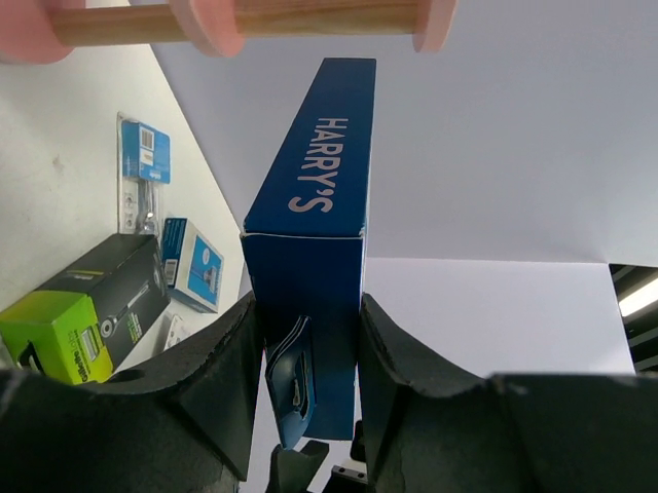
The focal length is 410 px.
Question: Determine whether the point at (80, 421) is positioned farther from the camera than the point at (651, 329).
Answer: no

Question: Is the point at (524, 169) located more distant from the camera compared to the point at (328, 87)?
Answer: yes

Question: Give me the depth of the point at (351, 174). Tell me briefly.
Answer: The camera depth at the point at (351, 174) is 12.9 centimeters.

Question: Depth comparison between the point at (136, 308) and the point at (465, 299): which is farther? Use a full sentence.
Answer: Comparing how far the point at (136, 308) and the point at (465, 299) are from the camera, the farther is the point at (465, 299).

